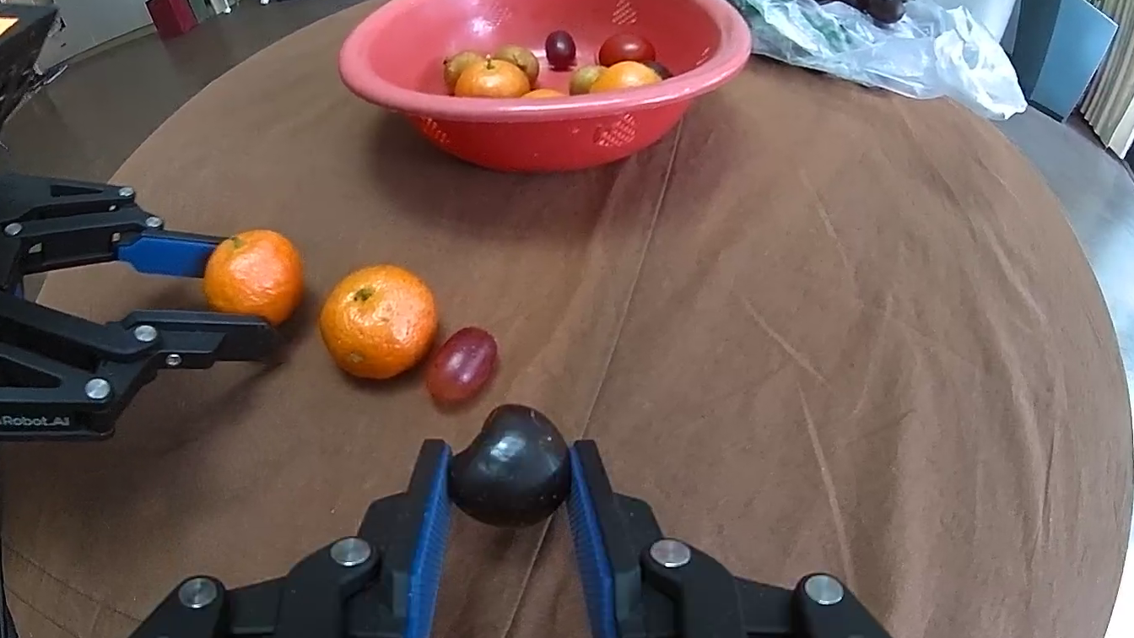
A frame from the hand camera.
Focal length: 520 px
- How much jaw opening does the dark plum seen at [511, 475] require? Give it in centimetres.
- 2.4 centimetres.
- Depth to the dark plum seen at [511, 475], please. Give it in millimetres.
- 105 millimetres.
